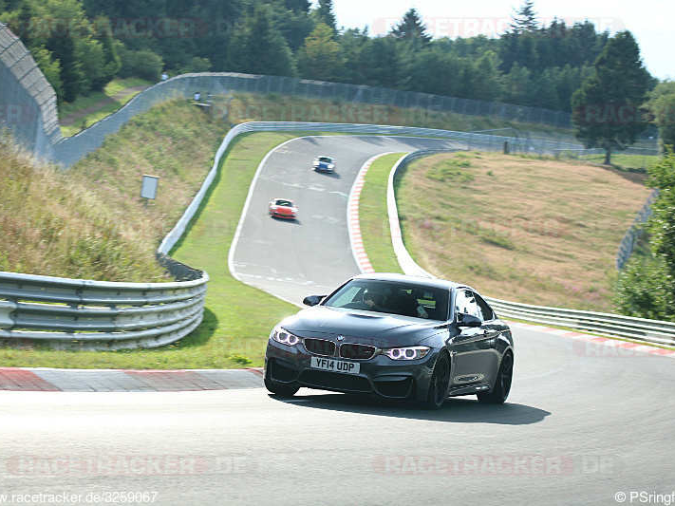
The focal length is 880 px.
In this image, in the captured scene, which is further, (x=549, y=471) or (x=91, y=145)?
(x=91, y=145)

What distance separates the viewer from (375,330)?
8.88 m

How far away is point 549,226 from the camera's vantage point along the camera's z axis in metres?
60.5

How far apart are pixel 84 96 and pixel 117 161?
76.9 ft

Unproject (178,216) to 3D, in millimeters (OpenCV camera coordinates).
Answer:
(-7682, -1737, 42088)

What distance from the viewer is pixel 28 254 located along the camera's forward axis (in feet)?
44.1

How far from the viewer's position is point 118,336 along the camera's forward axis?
41.1ft

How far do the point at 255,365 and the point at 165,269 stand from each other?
20.7 ft

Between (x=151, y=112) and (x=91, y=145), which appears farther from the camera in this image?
(x=151, y=112)

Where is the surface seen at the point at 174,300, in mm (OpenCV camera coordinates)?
(-2786, 810, 14906)

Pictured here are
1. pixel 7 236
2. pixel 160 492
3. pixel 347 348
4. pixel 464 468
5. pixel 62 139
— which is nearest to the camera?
pixel 160 492

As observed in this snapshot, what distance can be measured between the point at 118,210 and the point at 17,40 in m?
15.6

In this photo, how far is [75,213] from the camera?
1666 centimetres

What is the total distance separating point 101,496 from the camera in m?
4.66

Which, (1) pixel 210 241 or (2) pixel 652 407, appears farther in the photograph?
(1) pixel 210 241

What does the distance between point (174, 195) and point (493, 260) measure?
1783 centimetres

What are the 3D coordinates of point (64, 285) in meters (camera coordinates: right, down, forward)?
(-3.60, 0.43, 11.48)

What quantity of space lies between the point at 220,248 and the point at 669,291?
61.1 ft

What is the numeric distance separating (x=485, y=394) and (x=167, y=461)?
6.19 m

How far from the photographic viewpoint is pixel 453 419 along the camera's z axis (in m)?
8.95

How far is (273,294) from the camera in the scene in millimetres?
28187

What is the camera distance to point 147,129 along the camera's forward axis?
5501cm

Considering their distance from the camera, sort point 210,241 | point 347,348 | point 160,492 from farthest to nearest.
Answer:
point 210,241
point 347,348
point 160,492
